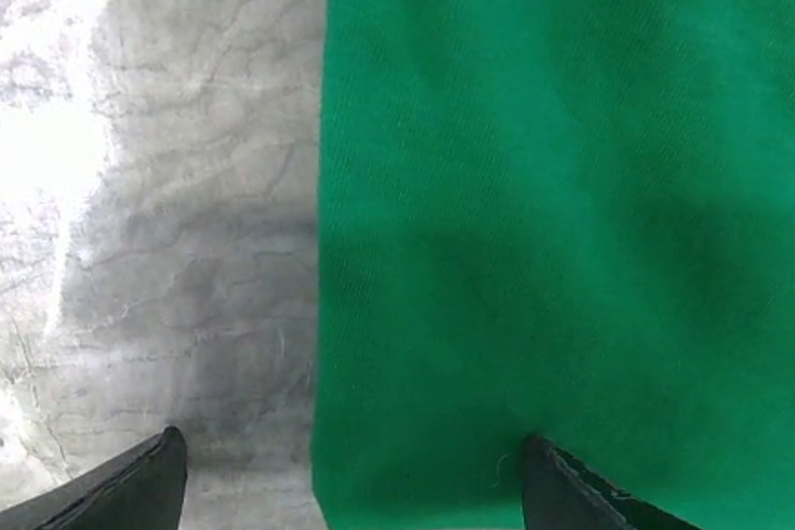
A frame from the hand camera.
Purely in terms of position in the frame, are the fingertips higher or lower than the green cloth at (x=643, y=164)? Lower
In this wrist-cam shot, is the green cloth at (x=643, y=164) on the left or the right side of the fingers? Right
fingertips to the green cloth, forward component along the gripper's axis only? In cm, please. 1.9 centimeters
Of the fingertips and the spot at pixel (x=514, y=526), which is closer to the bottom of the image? The spot at pixel (x=514, y=526)
